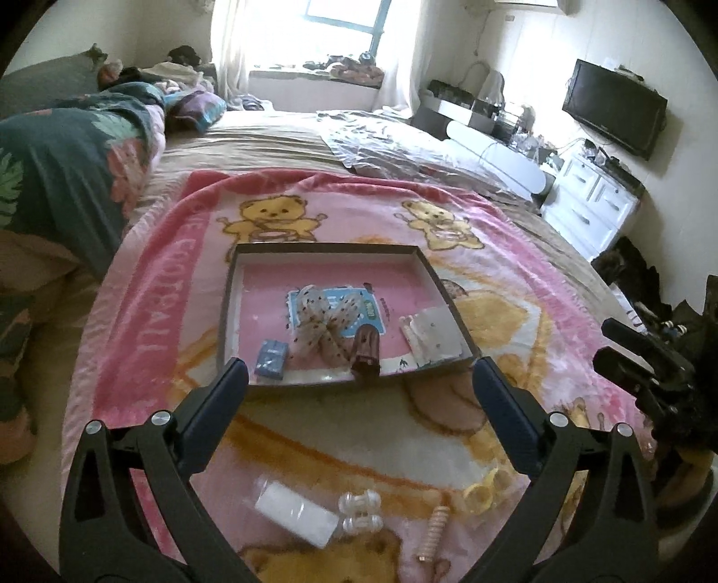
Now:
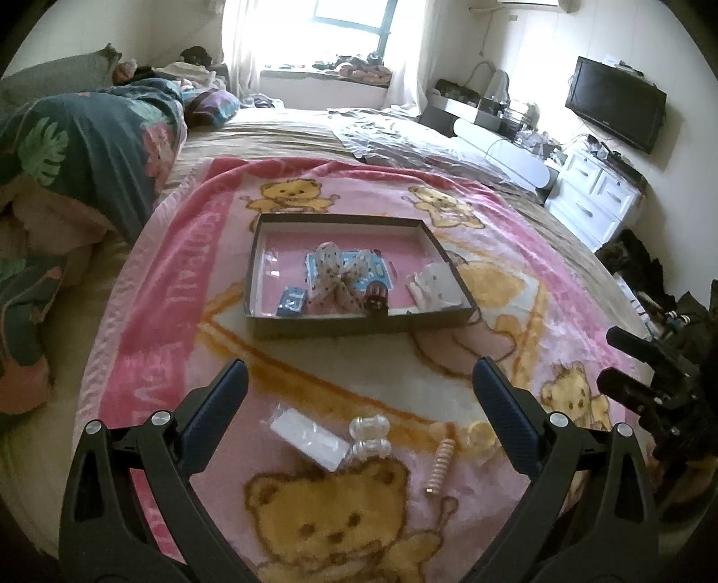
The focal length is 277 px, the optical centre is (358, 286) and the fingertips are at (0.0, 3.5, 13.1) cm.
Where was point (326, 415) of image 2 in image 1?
[312, 485]
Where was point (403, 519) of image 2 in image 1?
[395, 582]
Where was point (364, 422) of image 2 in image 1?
[354, 500]
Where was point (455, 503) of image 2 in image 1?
[447, 565]
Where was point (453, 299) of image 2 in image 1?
[453, 350]
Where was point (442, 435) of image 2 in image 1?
[436, 502]
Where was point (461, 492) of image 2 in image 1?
[454, 553]
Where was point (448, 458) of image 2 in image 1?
[442, 526]
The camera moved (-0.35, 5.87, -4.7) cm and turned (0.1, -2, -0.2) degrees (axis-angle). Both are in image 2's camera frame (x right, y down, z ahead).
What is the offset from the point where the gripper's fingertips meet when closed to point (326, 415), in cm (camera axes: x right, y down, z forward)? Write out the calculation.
Match in image 1: (312, 485)
Lens distortion: too large to triangulate
Depth by eye ~ 25.5 cm
Right of the camera ~ -3.3 cm
Down from the camera ~ 12.9 cm
Offset = (right, down, depth) - fingertips = (-3.3, 12.9, 25.5) - (0.0, 3.5, 13.1) = (-3.3, 9.4, 12.4) cm
Between the fingers? no
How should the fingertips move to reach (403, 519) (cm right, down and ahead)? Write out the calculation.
Match in image 1: (395, 582)
Lens distortion: too large to triangulate
Depth by eye ~ 18.2 cm
Right of the camera ~ 4.0 cm
Down from the camera ~ 21.1 cm
Offset = (right, down, depth) - fingertips = (4.0, 21.1, 18.2) - (0.0, 3.5, 13.1) = (4.0, 17.6, 5.1) cm
Between the fingers? no
